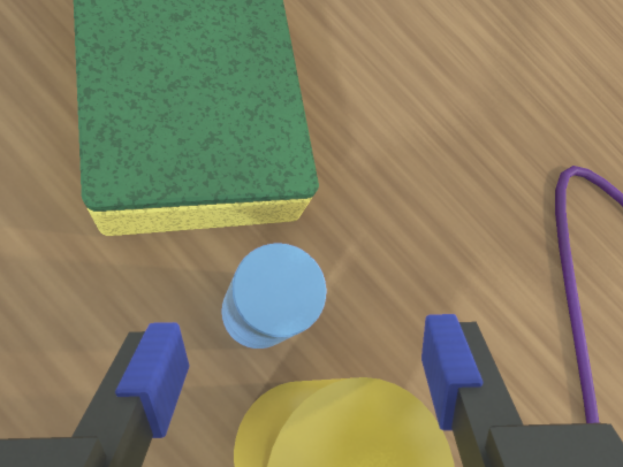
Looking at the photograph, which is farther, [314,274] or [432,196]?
[432,196]

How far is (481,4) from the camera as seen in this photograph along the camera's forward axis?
0.817 ft

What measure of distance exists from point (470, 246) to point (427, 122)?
0.063 meters

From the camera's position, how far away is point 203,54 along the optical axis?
0.155 m

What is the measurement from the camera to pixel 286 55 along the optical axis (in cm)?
16.5

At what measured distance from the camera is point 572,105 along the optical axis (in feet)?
0.796

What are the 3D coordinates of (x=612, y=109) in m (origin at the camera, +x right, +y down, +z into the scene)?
(0.172, -0.071, 0.250)

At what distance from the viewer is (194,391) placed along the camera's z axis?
0.148 metres

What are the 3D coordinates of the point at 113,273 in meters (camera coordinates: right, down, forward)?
(-0.067, 0.014, 0.153)

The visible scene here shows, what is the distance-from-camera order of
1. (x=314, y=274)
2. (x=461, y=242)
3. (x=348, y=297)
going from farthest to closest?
(x=461, y=242) > (x=348, y=297) > (x=314, y=274)

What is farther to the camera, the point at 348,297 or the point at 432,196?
the point at 432,196

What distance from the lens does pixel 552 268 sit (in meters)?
0.203

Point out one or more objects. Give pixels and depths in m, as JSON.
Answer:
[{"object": "cylinder", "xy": [273, 296], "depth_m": 0.124}, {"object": "sponge", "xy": [188, 98], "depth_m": 0.148}]

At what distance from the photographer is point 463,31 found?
0.238 meters

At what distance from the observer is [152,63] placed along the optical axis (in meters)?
0.149

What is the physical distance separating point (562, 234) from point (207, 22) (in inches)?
7.02

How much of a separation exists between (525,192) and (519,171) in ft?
0.036
